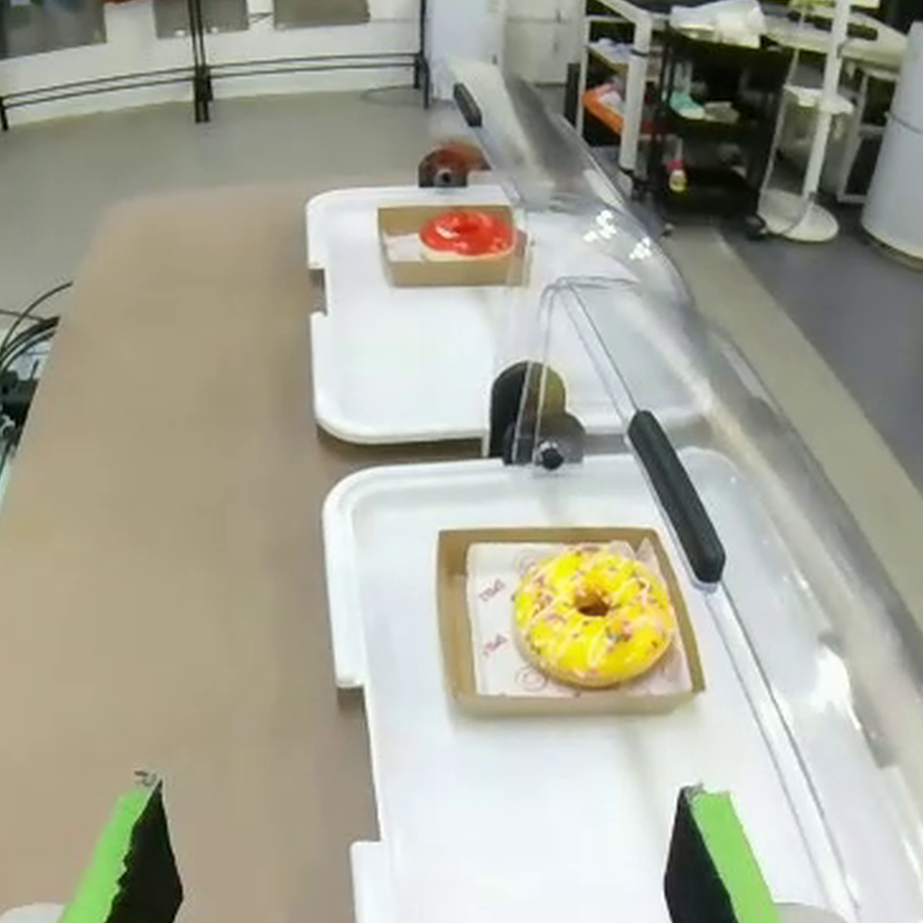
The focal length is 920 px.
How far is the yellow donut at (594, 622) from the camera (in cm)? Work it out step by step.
Physical span ~ 9.3 cm
Edges: (516, 617), (673, 617)
Apparent span = 673 - 516 = 157 px
Distance = focal length * physical span / apparent span = 920 * 9.3 / 157 = 54.5 cm
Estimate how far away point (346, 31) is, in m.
3.638
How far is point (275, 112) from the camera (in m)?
3.564
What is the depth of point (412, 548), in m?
0.601
